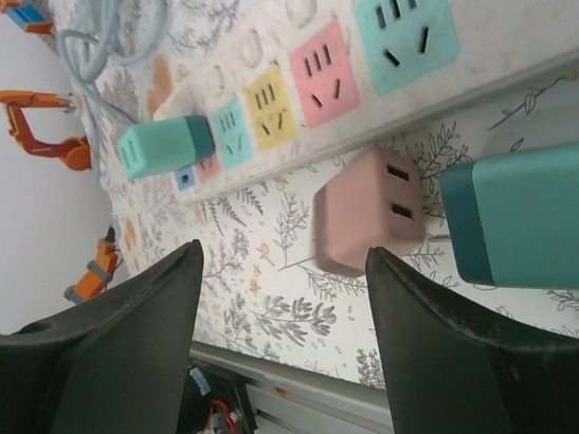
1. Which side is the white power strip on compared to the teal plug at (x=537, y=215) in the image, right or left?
Left
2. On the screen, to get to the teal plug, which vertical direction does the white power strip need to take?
Down
